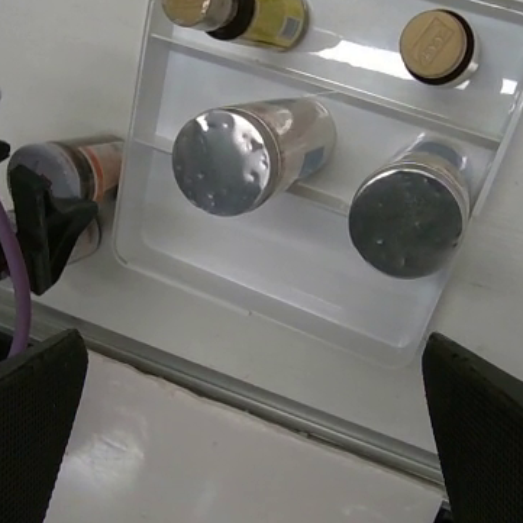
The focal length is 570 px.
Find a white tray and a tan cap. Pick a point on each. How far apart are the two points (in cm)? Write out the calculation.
White tray: pixel (281, 262), depth ≈ 47.6 cm
Tan cap: pixel (436, 42), depth ≈ 25.0 cm
Difference in the image plane ≈ 11.3 cm
Depth difference = 47.6 − 25.0 = 22.6 cm
Distance = √(difference in the image plane² + depth difference²) = √(11.3² + 22.6²) = 25.3 cm
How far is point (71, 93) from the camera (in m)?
0.50
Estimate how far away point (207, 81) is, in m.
0.45
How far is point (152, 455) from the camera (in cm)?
59.3
